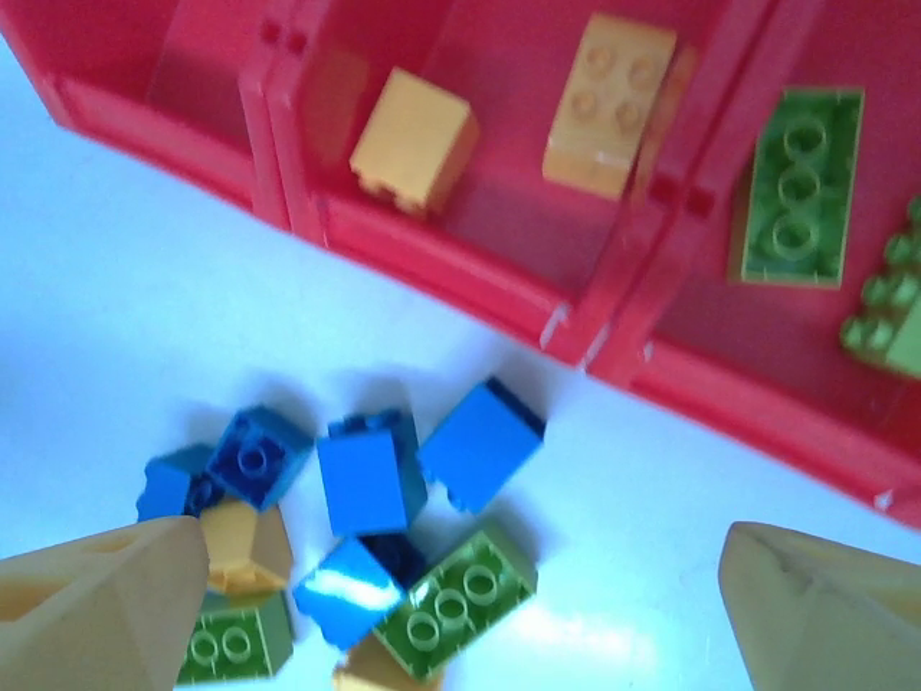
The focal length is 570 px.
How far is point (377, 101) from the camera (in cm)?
21.1
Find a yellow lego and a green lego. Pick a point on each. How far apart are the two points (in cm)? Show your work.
Yellow lego: pixel (413, 150), depth ≈ 20.4 cm
Green lego: pixel (487, 576), depth ≈ 22.2 cm
Gap in the image plane ≈ 16.4 cm
Depth gap = 22.2 − 20.4 = 1.8 cm
Total distance = √(gap in the image plane² + depth gap²) = √(16.4² + 1.8²) = 16.5 cm
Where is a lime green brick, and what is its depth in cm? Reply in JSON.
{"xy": [241, 639], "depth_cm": 24.5}
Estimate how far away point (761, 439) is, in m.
0.188
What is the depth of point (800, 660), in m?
0.074
